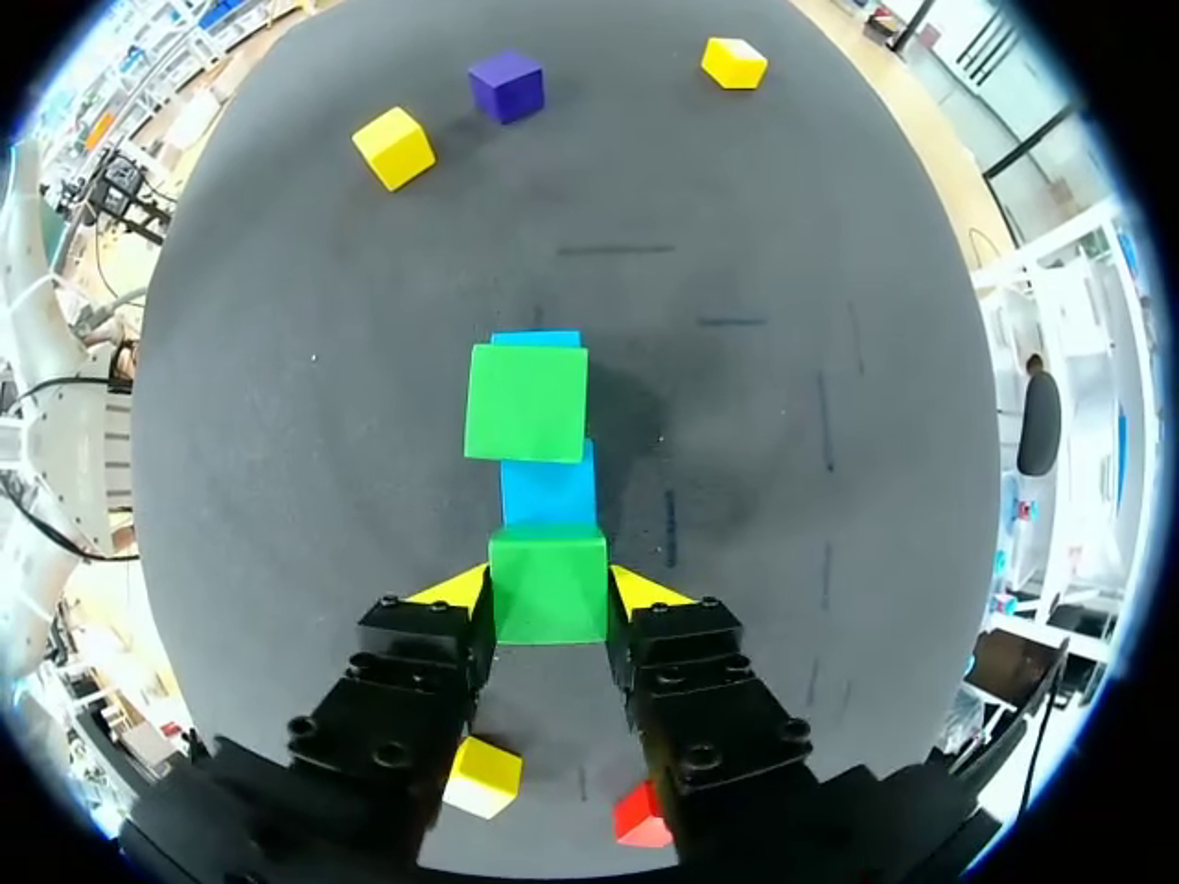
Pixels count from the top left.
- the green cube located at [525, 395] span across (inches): 1.2
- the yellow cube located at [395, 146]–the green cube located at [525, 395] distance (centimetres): 15.2
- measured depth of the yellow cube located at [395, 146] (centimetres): 13.8
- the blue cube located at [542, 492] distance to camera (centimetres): 12.5
